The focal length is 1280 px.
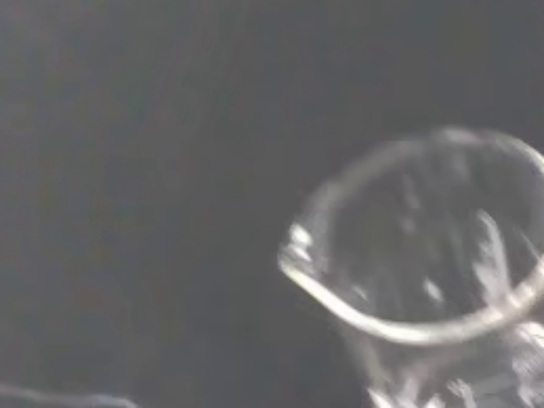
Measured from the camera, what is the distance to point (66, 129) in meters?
0.545

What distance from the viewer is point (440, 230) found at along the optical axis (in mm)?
352

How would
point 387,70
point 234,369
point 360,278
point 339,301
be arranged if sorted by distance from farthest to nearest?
1. point 387,70
2. point 234,369
3. point 360,278
4. point 339,301

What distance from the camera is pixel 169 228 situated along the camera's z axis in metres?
0.489

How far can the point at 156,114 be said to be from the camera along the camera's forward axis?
0.536 meters

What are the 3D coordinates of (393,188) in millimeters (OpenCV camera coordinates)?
(33, -4, 347)

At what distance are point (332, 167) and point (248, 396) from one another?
4.06 inches

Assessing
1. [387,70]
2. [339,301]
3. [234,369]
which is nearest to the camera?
[339,301]

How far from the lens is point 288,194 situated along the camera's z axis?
1.580 feet

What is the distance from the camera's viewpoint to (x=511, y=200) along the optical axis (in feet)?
1.097

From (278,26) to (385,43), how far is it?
0.172 ft

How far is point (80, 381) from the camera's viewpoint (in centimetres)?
45.0

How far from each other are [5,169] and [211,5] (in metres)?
0.115

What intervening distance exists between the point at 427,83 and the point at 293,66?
2.40 inches

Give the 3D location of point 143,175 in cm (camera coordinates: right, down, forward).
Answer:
(-5.0, -1.1, 51.3)

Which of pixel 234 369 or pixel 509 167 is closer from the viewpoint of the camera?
pixel 509 167

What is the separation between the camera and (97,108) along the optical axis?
1.801 feet

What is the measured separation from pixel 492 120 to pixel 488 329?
191 millimetres

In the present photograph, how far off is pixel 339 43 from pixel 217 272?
0.123 meters

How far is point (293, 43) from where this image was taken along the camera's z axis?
0.541 metres

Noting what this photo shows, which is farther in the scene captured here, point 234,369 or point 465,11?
point 465,11

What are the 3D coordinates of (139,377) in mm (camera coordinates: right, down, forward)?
(-45, 59, 444)

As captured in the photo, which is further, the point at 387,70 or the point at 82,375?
the point at 387,70
